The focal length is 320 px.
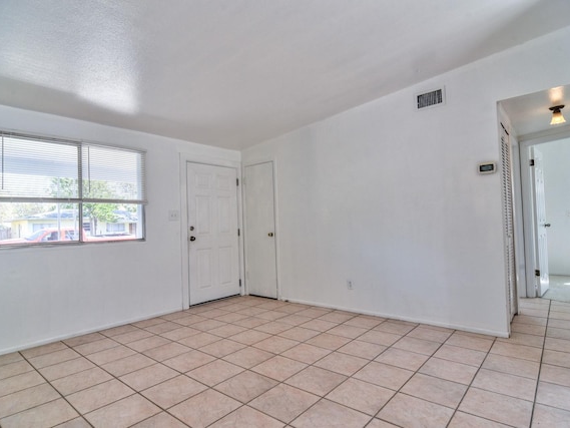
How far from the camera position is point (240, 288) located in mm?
4966

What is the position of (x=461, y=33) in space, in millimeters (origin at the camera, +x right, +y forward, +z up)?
(1375, 2475, 1407)

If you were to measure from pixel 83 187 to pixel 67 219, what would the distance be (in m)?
0.36

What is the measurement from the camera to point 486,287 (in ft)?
9.68

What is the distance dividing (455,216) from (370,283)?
119cm

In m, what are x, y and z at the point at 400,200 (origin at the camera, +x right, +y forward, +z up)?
(1.26, 3.46, 0.14)

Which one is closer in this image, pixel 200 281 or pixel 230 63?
pixel 230 63

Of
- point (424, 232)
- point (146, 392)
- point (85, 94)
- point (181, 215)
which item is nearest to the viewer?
point (146, 392)

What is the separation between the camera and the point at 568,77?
8.42ft

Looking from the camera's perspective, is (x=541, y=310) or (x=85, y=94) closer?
(x=85, y=94)

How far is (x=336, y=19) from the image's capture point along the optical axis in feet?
6.94

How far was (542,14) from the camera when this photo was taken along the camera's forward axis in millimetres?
2300

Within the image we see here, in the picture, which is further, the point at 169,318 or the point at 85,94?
the point at 169,318

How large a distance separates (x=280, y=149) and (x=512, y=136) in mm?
2923

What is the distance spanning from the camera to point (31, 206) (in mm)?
3035

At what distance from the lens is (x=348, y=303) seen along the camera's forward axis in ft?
12.7

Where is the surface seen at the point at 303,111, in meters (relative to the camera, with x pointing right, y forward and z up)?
(0.21, 3.74, 1.21)

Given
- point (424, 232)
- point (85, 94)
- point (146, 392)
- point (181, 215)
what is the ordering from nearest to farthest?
point (146, 392) → point (85, 94) → point (424, 232) → point (181, 215)

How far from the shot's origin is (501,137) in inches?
120

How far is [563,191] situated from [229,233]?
588 cm

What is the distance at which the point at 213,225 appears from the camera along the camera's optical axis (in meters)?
4.63

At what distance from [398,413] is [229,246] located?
11.3ft

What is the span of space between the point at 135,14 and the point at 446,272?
130 inches
